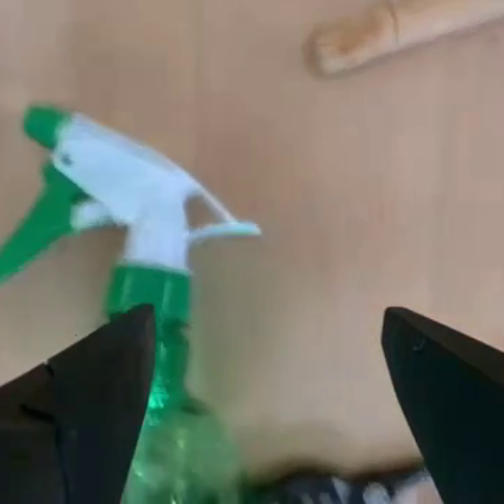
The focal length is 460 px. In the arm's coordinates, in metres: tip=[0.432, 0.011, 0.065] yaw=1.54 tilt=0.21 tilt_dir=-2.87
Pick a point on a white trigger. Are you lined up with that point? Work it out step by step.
White trigger: pixel (136, 210)
Spot straight below the gripper: (270, 265)
Offset right in the picture: about -0.046 m
Offset up in the picture: about 0.025 m
Picture right, in the arm's axes = (cos(yaw), sin(yaw)) = (cos(1.54), sin(1.54)) = (0.031, 1.000)
Picture up, in the arm's axes = (-sin(yaw), cos(yaw)) = (-1.000, 0.031)
Move = offset right * picture right + offset up * picture up = -0.046 * (0.031, 1.000) + 0.025 * (-1.000, 0.031) = (-0.026, -0.045) m
New position = tip + move = (0.432, 0.011) + (-0.026, -0.045) = (0.406, -0.034) m
Distance to move = sqrt((-0.026)^2 + (-0.045)^2) = 0.052 m
Lined up (within 0.02 m)? 0.052 >= 0.02, so no
